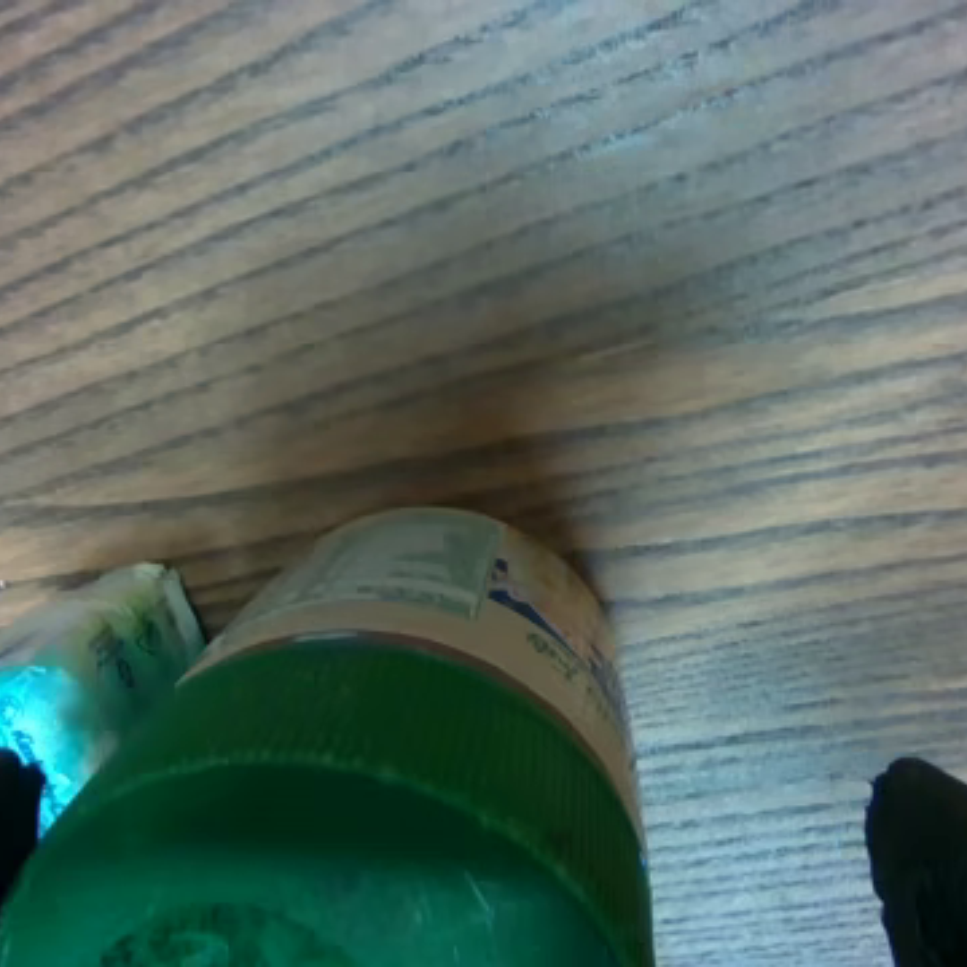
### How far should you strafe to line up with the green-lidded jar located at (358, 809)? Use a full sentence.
The lateral offset of the green-lidded jar located at (358, 809) from the gripper fingertips is 10 millimetres left.

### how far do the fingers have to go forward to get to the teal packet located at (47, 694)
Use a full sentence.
Moving straight along its axis, the tool tip reaches the level of the teal packet located at (47, 694) after 22 millimetres.

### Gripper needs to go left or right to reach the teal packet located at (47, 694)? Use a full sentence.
Aligning the TCP with the teal packet located at (47, 694) requires a shift to the left.

